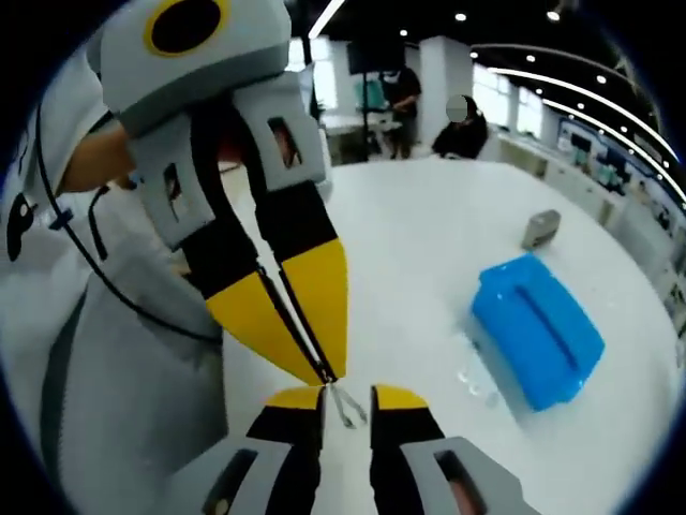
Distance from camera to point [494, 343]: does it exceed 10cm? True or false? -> True
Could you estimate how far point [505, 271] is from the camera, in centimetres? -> 23cm
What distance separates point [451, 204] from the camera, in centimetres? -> 44cm
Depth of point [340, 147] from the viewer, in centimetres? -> 254cm
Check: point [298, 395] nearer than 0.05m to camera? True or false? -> False
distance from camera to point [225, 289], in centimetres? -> 6cm
